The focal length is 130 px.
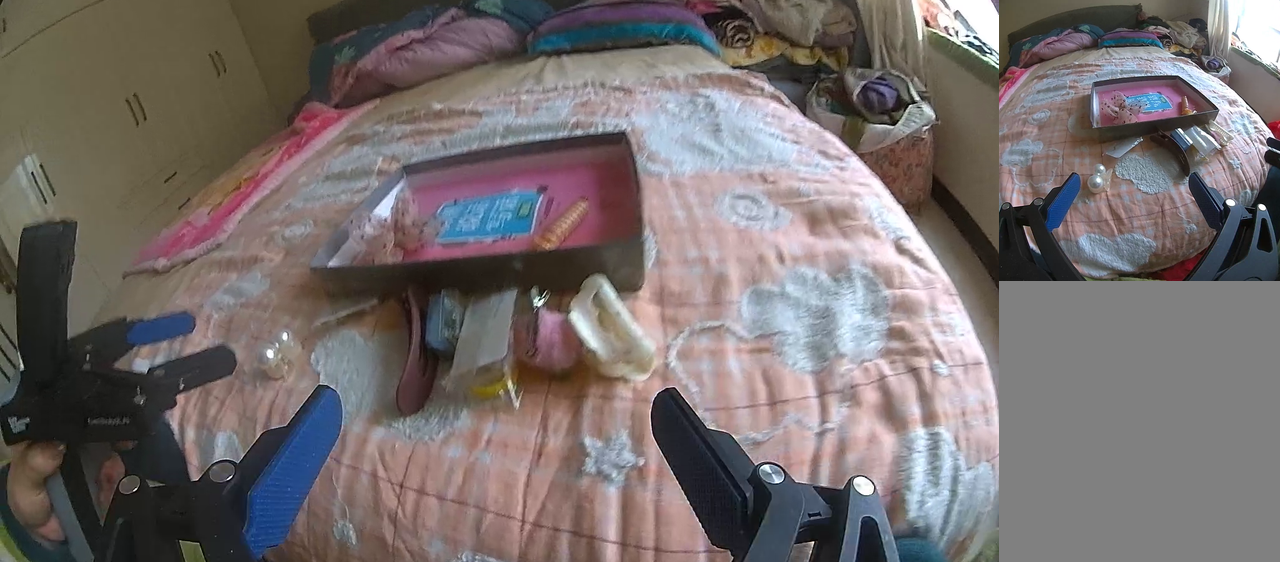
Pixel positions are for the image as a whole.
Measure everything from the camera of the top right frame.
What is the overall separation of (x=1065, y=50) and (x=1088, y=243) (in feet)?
4.579

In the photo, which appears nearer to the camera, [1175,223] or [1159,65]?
[1175,223]

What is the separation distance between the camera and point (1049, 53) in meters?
0.815

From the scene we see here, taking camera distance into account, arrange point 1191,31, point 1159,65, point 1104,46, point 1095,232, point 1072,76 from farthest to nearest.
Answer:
point 1191,31
point 1104,46
point 1159,65
point 1072,76
point 1095,232

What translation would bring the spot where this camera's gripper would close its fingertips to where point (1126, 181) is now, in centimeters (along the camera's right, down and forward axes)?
(-1.5, 3.6, 8.0)

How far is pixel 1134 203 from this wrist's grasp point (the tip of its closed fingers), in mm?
88

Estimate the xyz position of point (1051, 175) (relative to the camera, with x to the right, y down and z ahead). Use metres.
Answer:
(-0.160, 0.065, 0.199)

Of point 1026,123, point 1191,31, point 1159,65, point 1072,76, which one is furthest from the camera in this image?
point 1191,31

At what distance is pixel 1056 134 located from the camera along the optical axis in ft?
0.866

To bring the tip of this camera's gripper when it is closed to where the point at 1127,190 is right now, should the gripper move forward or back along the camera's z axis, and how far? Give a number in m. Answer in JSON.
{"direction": "forward", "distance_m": 0.070}

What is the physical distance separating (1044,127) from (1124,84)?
0.907 ft

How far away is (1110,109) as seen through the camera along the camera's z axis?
0.896 ft

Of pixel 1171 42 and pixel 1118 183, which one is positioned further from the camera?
pixel 1171 42

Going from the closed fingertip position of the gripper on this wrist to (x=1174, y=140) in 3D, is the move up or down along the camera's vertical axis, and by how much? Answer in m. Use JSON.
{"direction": "up", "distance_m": 0.033}

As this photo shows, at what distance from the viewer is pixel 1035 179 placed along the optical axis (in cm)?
18.8

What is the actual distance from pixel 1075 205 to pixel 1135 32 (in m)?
1.376

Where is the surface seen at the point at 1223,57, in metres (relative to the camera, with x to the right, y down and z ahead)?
(1.170, -1.119, 1.289)

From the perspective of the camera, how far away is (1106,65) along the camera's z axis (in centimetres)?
58.1

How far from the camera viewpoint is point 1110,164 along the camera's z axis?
228 millimetres

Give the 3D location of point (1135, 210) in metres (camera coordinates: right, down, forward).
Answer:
(-0.004, 0.106, 0.183)

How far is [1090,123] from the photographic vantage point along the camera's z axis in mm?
295

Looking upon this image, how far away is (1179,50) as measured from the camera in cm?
140.8

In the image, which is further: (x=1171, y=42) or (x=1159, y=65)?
(x=1171, y=42)

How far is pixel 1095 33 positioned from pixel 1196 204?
4.810ft

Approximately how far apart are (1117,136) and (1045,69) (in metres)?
0.891

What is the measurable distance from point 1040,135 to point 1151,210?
297mm

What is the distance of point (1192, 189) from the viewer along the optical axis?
10.4cm
